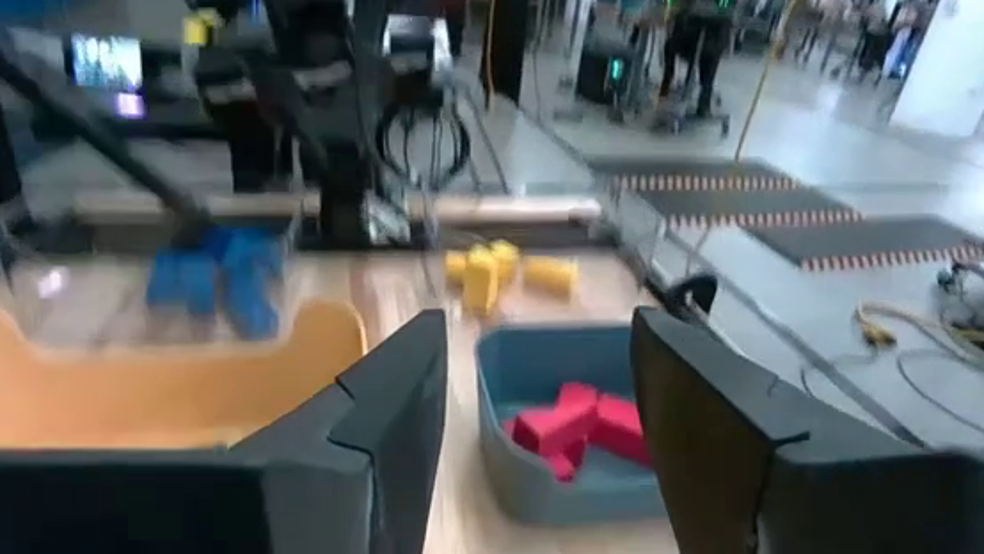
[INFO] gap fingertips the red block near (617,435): 38.6 centimeters
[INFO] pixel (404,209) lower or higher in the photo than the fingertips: higher
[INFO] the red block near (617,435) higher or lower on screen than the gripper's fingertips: lower
